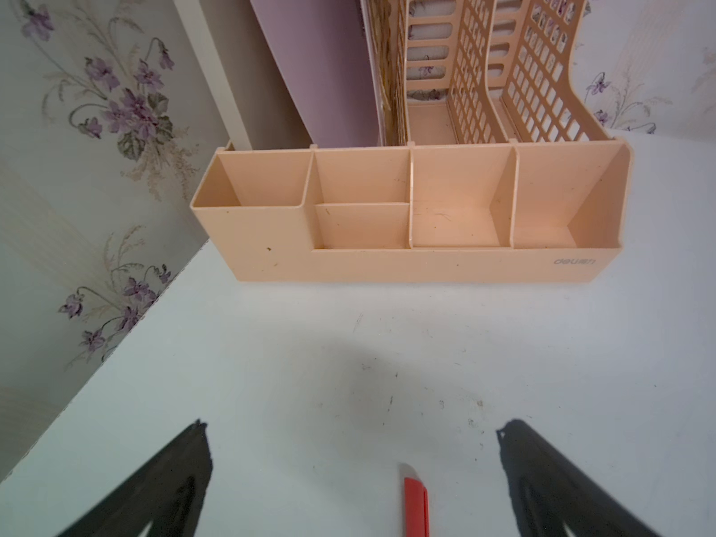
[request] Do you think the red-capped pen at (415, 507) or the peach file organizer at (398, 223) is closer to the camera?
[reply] the red-capped pen
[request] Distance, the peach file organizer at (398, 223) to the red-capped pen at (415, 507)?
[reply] 0.187 metres
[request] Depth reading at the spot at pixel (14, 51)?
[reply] 0.207 metres
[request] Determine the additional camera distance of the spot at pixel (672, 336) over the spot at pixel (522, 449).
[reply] 0.154 metres
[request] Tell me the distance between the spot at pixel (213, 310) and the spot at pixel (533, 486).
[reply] 0.271 metres
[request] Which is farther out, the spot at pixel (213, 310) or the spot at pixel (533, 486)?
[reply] the spot at pixel (213, 310)
